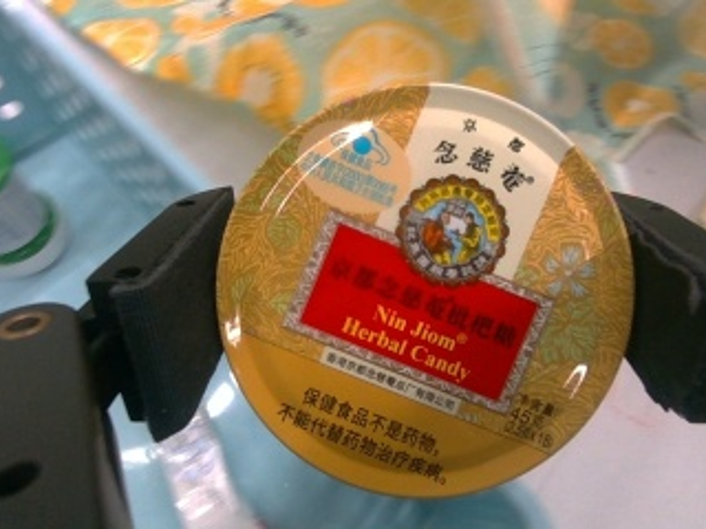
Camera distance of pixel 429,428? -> About 7.5 centimetres from the camera.
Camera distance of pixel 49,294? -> About 22.1 centimetres from the camera.
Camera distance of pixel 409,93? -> About 7.1 centimetres from the camera.
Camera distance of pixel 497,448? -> About 7.4 centimetres from the camera.
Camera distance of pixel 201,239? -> About 8.1 centimetres from the camera.
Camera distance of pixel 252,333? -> About 7.5 centimetres from the camera.
